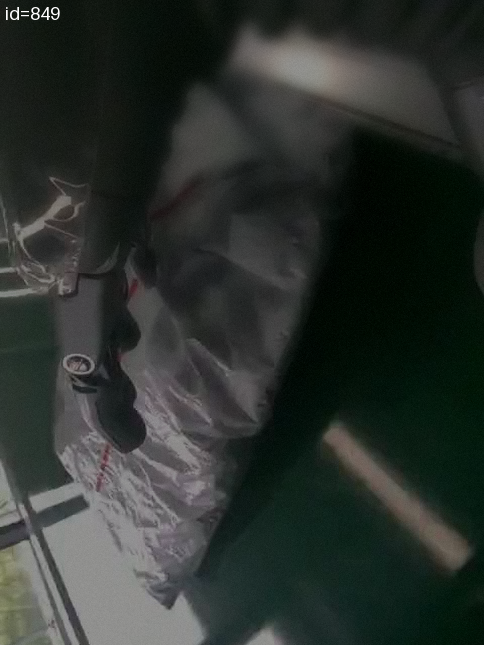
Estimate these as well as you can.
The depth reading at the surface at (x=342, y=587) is 34.9 centimetres.
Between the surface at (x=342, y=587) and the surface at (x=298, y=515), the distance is 6.4 centimetres.
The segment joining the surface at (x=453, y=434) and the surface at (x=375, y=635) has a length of 18.3 centimetres.
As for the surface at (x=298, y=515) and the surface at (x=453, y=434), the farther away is the surface at (x=298, y=515).
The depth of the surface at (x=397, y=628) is 31.8 centimetres.
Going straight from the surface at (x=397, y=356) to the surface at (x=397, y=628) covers 20.7 centimetres.
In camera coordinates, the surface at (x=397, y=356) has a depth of 30.2 centimetres.
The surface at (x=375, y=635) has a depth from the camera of 33.1 centimetres.
